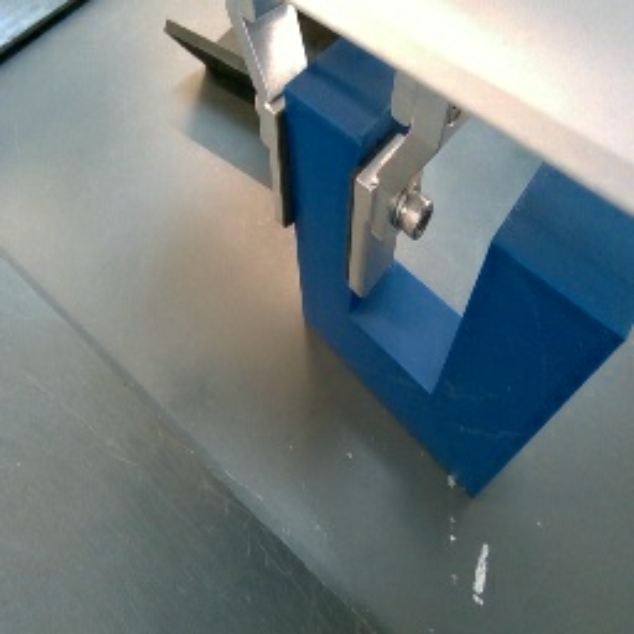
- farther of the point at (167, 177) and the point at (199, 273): the point at (167, 177)
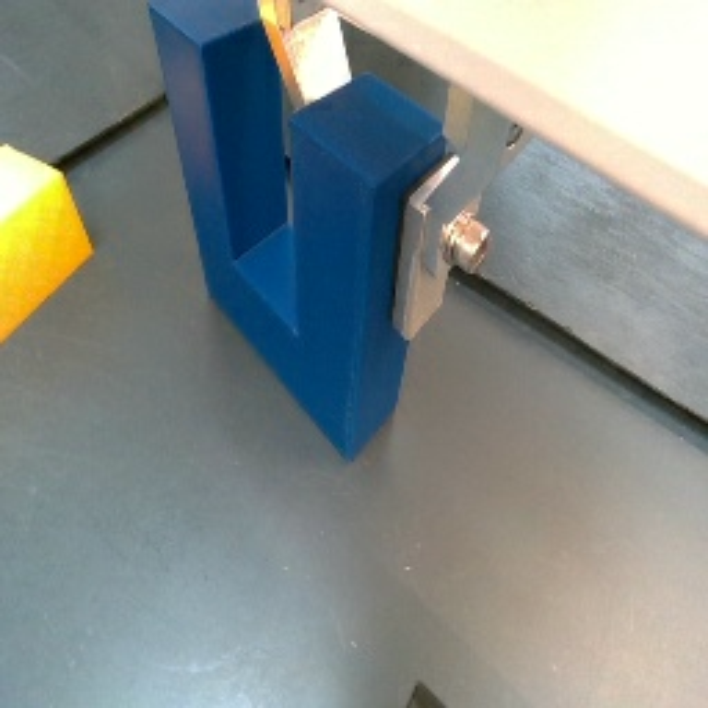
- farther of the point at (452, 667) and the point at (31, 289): the point at (31, 289)
